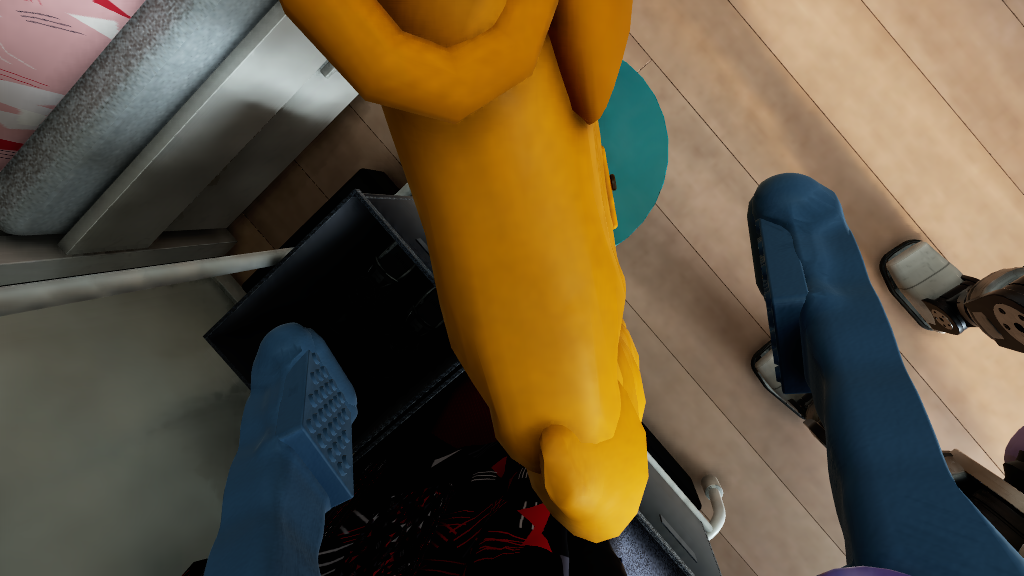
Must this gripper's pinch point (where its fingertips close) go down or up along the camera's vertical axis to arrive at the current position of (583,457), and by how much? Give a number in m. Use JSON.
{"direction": "down", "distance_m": 0.061}

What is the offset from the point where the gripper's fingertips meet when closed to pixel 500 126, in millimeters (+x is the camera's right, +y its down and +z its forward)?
(-8, -48, 19)

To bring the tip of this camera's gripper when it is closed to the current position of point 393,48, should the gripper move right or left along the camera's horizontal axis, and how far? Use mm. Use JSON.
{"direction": "left", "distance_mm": 31}

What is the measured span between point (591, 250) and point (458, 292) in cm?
4.6

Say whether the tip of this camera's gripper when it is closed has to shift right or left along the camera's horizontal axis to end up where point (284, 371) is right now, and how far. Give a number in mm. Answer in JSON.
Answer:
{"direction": "left", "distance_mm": 55}

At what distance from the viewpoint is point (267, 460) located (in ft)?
0.334

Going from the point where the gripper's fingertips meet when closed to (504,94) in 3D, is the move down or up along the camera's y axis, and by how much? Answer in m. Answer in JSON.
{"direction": "up", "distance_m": 0.054}

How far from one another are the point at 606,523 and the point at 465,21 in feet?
0.661

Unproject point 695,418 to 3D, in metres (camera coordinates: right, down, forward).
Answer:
(0.429, 0.305, 1.316)

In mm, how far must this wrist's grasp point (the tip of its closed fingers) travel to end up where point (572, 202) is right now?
50

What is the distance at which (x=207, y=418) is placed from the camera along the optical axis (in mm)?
1057

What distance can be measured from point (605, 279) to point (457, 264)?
0.170 ft

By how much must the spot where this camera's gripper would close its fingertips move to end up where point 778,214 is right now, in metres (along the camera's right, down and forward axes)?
(0.047, -0.018, -0.027)

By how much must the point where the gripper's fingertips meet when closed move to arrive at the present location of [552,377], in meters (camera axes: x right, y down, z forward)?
(0.009, 0.028, 0.063)

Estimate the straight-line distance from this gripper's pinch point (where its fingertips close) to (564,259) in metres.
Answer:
0.047

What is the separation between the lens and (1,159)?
0.817m

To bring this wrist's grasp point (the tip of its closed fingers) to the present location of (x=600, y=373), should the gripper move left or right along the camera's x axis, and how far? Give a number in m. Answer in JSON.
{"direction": "right", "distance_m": 0.028}

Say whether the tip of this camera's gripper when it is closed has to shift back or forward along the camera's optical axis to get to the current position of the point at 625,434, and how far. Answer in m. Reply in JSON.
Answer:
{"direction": "forward", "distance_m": 0.099}

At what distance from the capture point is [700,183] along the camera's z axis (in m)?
1.241

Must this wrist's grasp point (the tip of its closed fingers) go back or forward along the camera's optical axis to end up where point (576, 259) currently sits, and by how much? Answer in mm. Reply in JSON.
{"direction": "forward", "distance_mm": 45}
